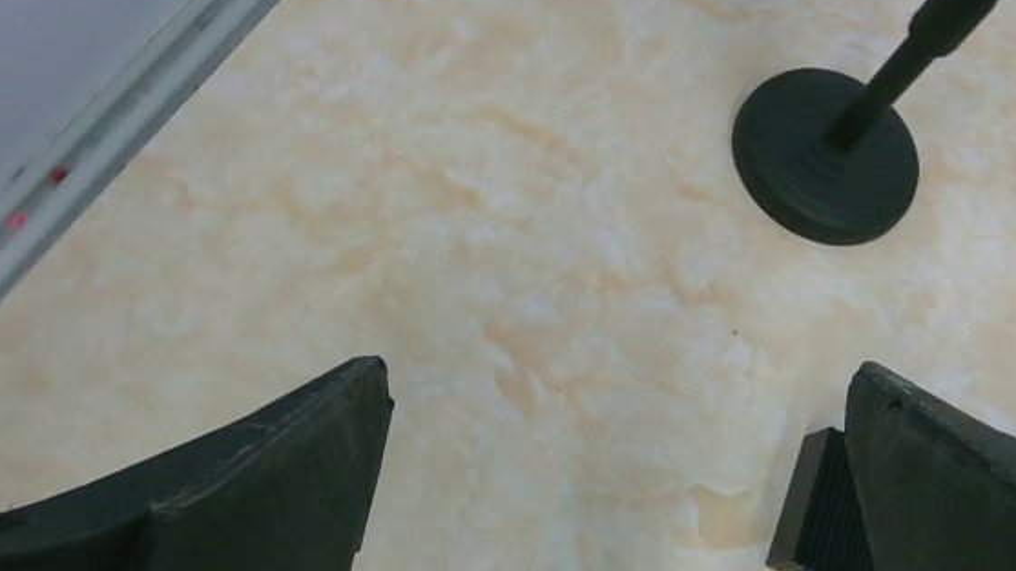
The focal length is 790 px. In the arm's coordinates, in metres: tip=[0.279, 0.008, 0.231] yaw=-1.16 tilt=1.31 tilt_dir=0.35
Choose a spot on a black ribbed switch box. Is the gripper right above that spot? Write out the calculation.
Black ribbed switch box: at (819, 551)
Where the gripper would land: (500, 531)
Offset right in the picture ~ 0.135 m
Offset up in the picture ~ -0.008 m
Picture right, in the arm's axes = (cos(yaw), sin(yaw)) = (cos(-1.16), sin(-1.16)) = (0.399, -0.917)
Picture up, in the arm's axes = (-sin(yaw), cos(yaw)) = (0.917, 0.399)
Move = offset right * picture right + offset up * picture up = 0.135 * (0.399, -0.917) + (-0.008) * (0.917, 0.399) = (0.047, -0.127) m
New position = tip + move = (0.279, 0.008) + (0.047, -0.127) = (0.326, -0.119) m
Length of the move = sqrt(0.047**2 + (-0.127)**2) = 0.135 m
Lined up (within 0.02 m)? 0.135 >= 0.02, so no
